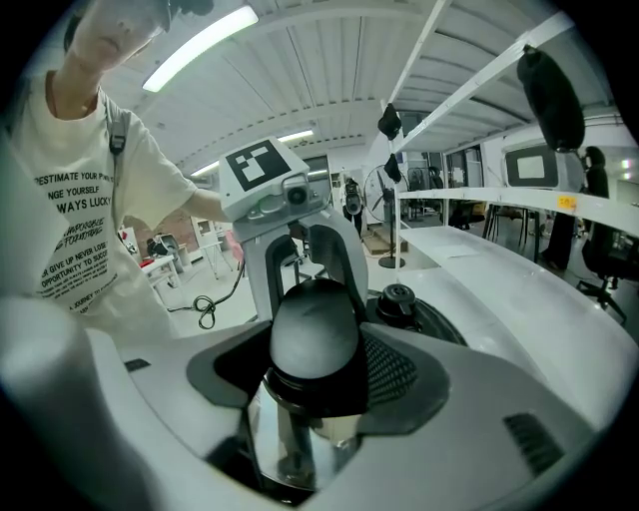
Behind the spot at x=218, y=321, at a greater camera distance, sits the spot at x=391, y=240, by 0.63 m.
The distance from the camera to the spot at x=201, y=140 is 2.32 m.
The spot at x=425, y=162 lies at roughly 3.83 m from the camera.
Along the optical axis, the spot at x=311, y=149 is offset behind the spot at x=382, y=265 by 2.00 m.
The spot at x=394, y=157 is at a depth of 1.16 m.
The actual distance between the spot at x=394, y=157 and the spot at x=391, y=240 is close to 1.30 m.
